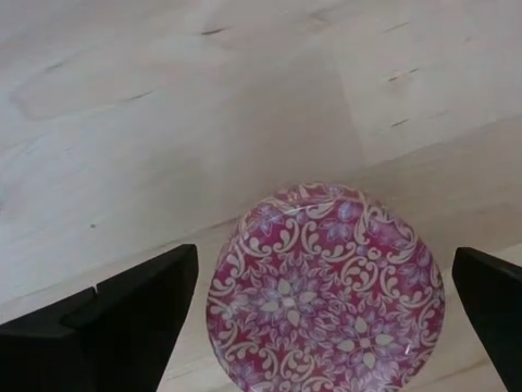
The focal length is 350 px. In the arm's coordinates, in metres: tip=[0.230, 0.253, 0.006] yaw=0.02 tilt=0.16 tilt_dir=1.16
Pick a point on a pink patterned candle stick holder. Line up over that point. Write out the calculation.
Pink patterned candle stick holder: pixel (327, 289)
Going straight down, the gripper lands at: (323, 260)
Error right in the image ≈ -0.003 m
Error up in the image ≈ 0.002 m
Image right, in the arm's axes = (cos(yaw), sin(yaw)) = (cos(0.02), sin(0.02)) = (1.000, 0.020)
Image up, in the arm's axes = (-sin(yaw), cos(yaw)) = (-0.020, 1.000)
Move = error right * image right + error up * image up = -0.003 * (1.000, 0.020) + 0.002 * (-0.020, 1.000) = (-0.003, 0.002) m
Goal = tip + move = (0.230, 0.253) + (-0.003, 0.002) = (0.227, 0.255) m
Distance to move = sqrt((-0.003)^2 + 0.002^2) = 0.004 m
Lined up before the move (within 0.02 m)? 0.004 < 0.02, so yes
